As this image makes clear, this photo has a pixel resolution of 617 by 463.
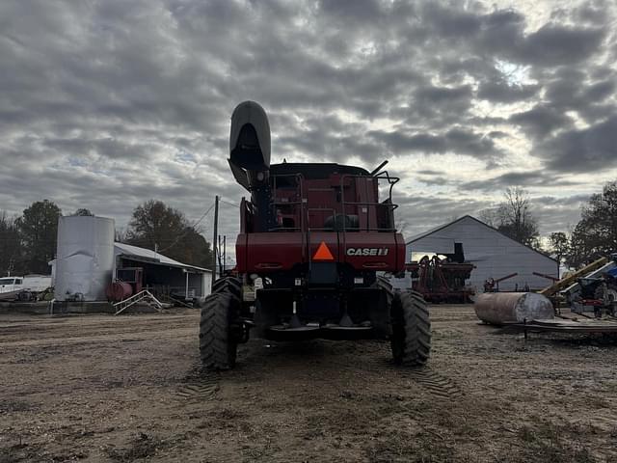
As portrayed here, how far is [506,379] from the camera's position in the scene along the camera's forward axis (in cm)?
636

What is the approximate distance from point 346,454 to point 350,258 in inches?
123

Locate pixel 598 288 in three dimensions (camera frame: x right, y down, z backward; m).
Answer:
(9.98, 1.98, -16.22)

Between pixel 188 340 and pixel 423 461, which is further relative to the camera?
pixel 188 340

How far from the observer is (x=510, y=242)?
37938 millimetres

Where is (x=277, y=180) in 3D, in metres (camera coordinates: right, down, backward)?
(-0.54, -0.88, -8.15)

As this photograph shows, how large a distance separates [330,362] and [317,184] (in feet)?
9.79

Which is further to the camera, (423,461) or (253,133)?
(253,133)

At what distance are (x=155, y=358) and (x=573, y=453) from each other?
6859mm

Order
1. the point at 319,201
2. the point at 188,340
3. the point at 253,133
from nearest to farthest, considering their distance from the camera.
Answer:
the point at 253,133 → the point at 319,201 → the point at 188,340

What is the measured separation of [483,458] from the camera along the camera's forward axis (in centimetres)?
349

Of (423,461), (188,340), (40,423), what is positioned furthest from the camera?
(188,340)

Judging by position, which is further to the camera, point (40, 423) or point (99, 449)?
point (40, 423)

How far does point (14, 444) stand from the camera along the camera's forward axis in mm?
3934

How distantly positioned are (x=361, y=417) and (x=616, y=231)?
4474cm

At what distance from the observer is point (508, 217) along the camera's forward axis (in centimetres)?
6688

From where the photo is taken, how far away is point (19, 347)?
34.0 feet

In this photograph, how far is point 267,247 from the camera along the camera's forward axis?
6340 millimetres

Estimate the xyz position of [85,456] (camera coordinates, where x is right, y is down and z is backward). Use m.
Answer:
(-1.72, 1.73, -3.63)

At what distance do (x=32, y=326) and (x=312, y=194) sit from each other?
13023 mm

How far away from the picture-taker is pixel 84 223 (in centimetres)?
2483

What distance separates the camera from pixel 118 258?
90.4 ft

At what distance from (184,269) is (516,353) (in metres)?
27.5
